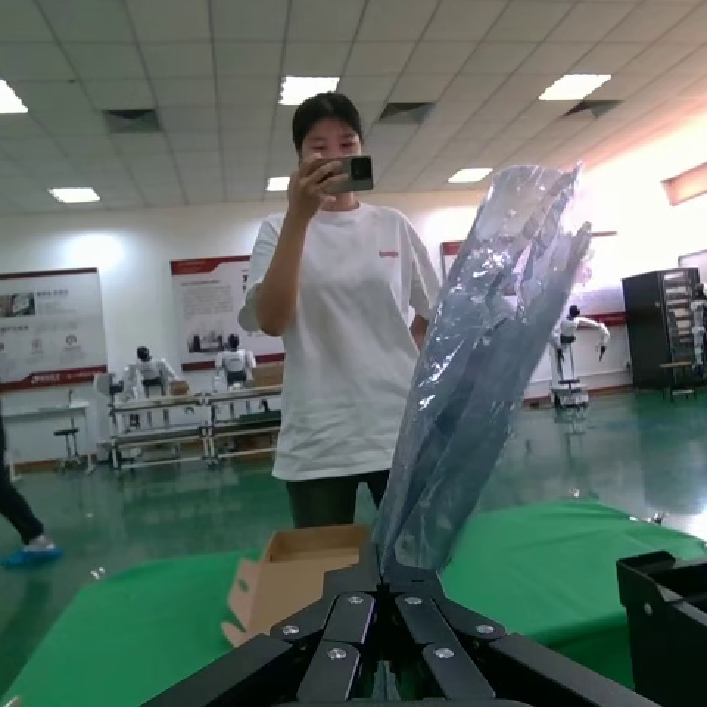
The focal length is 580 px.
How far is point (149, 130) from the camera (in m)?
6.075
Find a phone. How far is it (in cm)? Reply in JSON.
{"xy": [357, 165], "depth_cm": 123.2}
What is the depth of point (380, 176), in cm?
810.3
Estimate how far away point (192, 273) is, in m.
8.540
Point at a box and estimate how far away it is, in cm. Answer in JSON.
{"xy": [273, 588], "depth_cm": 101.5}
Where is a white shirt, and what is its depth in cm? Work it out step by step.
Position in the image: (351, 352)
Endpoints: (322, 476), (385, 208)
Apparent span = √((385 − 322)² + (476 − 208)²) = 275 px
Actual span ≈ 68.4 cm
Depth = focal length × actual span ÷ apparent span = 580 × 68.4 ÷ 275 = 144.3 cm
